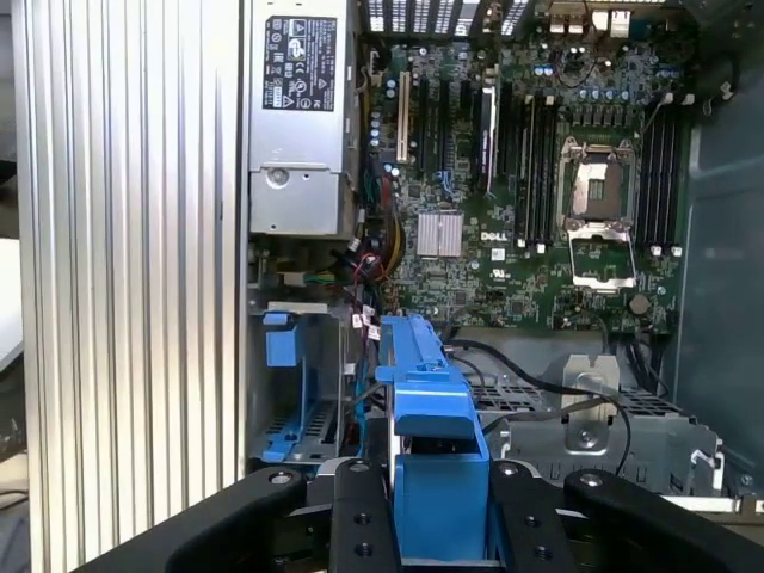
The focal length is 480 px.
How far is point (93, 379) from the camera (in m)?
0.546
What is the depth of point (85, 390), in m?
0.544
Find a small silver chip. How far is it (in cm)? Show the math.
Position in the image: (438, 229)
Edges: (418, 233), (461, 235)
Size in pixels = √((461 − 418)² + (235 − 233)²) = 43 px
Real size ≈ 4.4 cm
Depth = focal length × real size ÷ size in pixels = 480 × 4.4 ÷ 43 = 49.1 cm
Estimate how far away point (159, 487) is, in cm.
54.4
